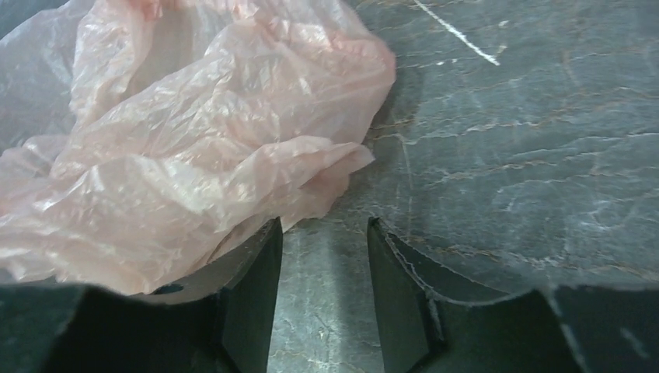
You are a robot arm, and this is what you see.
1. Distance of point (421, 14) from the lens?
approx. 18.9 cm
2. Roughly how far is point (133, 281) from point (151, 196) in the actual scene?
approx. 4.2 cm
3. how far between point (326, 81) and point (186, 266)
approx. 11.1 cm
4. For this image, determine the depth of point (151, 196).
approx. 15.8 cm
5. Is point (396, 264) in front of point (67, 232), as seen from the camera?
yes
